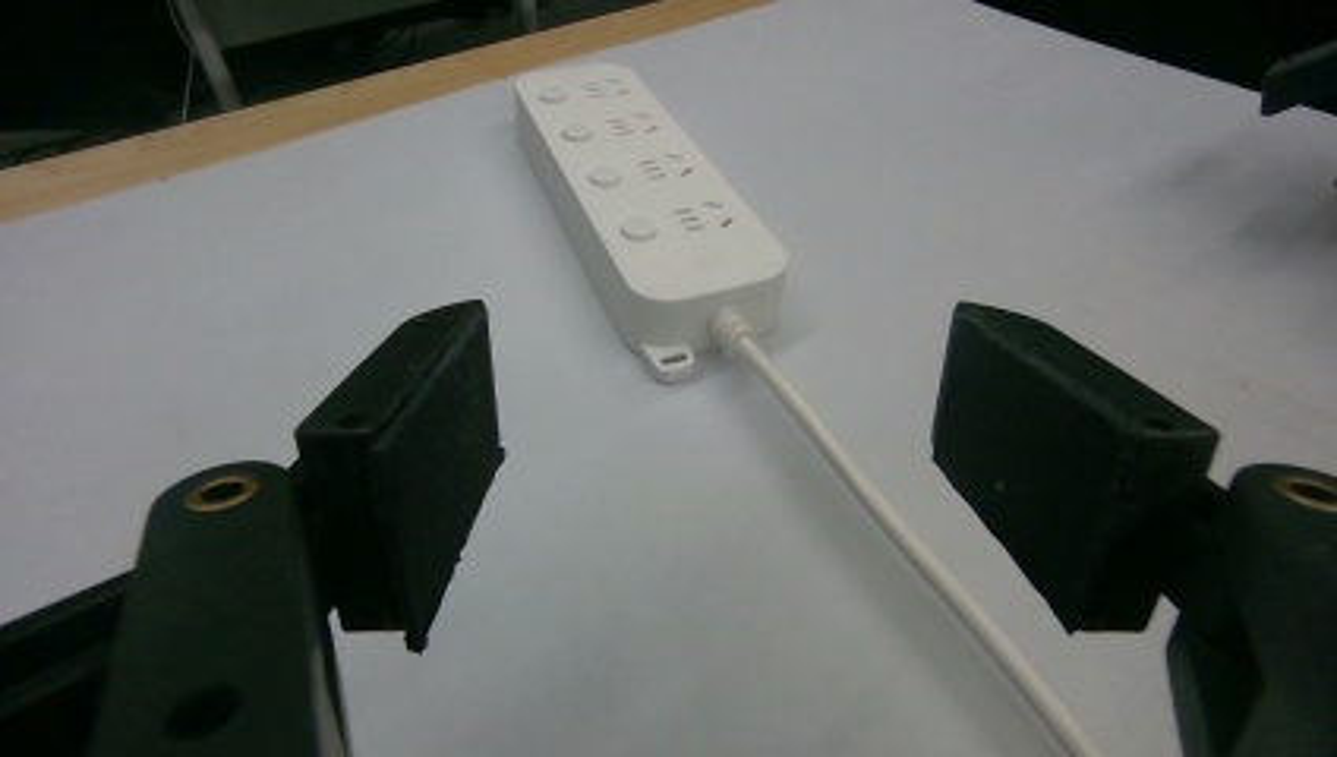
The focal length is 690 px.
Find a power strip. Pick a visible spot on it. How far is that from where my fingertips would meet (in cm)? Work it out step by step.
Where the fingertips would meet: at (729, 391), depth ≈ 11.2 cm
Power strip: at (685, 260), depth ≈ 26.8 cm
Ahead = object depth - fingertip depth = 26.8 - 11.2 = 15.6 cm
Right of the fingertips ≈ -0.3 cm
Down from the fingertips ≈ -4.8 cm
Total distance = sqrt(ahead^2 + right^2 + down^2) = sqrt(15.6^2 + (-0.3)^2 + (-4.8)^2) = 16.3 cm
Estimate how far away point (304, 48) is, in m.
1.985
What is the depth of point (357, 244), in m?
0.321
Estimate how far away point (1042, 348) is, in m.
0.090
